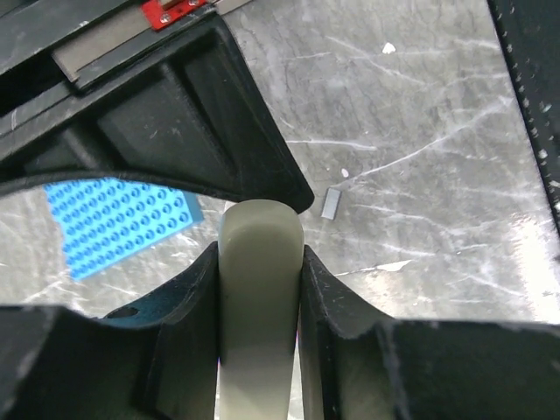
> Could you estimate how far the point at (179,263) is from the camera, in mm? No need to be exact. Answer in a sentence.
In this image, the depth of the point at (179,263) is roughly 367 mm.
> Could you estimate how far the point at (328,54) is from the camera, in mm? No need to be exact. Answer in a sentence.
In this image, the depth of the point at (328,54) is roughly 297 mm.
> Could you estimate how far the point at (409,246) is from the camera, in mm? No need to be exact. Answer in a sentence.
In this image, the depth of the point at (409,246) is roughly 277 mm.
